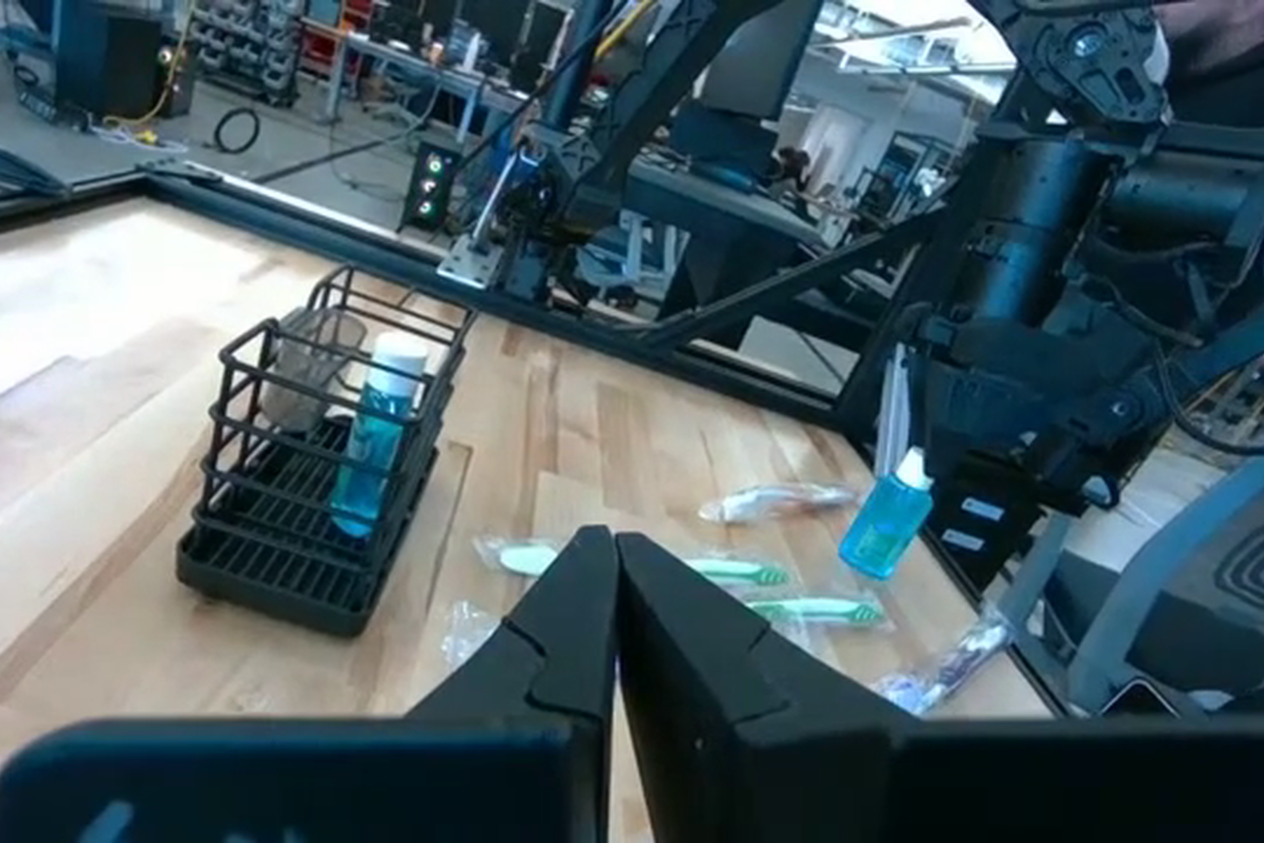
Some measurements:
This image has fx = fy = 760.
Question: Compared with the small bottle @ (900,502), is the white cap @ (401,352) further right or left in the photo?
(a) right
(b) left
Answer: (b) left

Question: With respect to the small bottle, where is the white cap @ (401,352) in depth from the camera: farther or closer?
(a) farther
(b) closer
Answer: (b) closer

Question: Hey, quick question: would the small bottle be too wide for the gripper if the fingers open to 0.6 inches?
(a) No
(b) Yes
Answer: (b) Yes

Question: Determine whether the white cap @ (401,352) is down or up from the small bottle in the image.
(a) up
(b) down
Answer: (a) up

